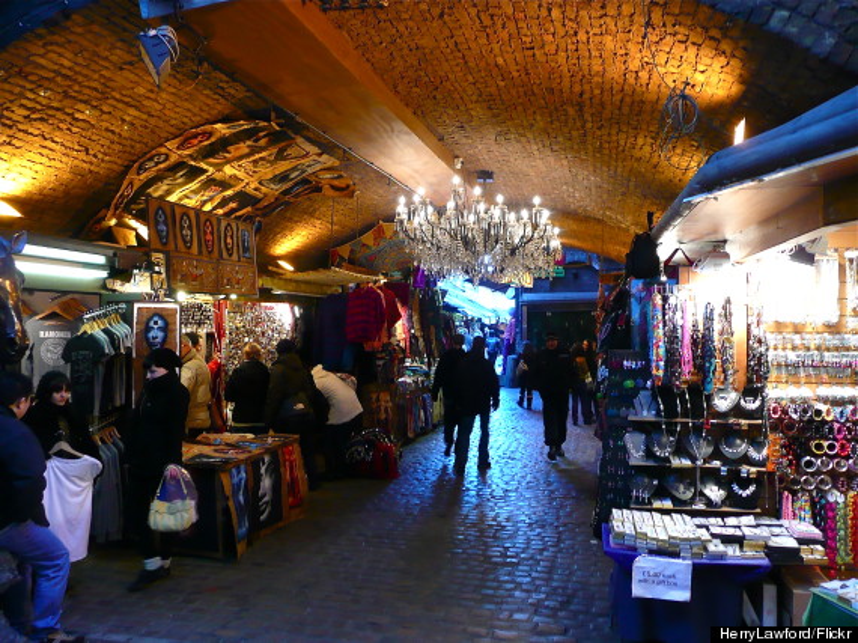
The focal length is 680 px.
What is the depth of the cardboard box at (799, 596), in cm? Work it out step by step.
Opposite edges: (799, 565), (799, 626)
True size ≈ 32.1 cm
Size in pixels = 626 − 565 = 61 px
Depth = focal length × true size / size in pixels = 680 × 32.1 / 61 = 357.8 cm
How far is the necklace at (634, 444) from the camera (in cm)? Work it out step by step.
Opposite edges: (635, 431), (635, 460)
True size ≈ 19.8 cm
Size in pixels = 460 − 431 = 29 px
Depth = focal length × true size / size in pixels = 680 × 19.8 / 29 = 464.3 cm
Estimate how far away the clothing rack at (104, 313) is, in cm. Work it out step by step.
Opposite edges: (81, 317), (127, 308)
True size ≈ 38.1 cm
Size in pixels = √((127 − 81)² + (317 − 308)²) = 47 px
Depth = focal length × true size / size in pixels = 680 × 38.1 / 47 = 551.2 cm
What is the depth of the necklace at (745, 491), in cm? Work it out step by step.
Opposite edges: (730, 487), (756, 488)
True size ≈ 17.0 cm
Size in pixels = √((756 − 730)² + (488 − 487)²) = 26 px
Depth = focal length × true size / size in pixels = 680 × 17.0 / 26 = 444.6 cm
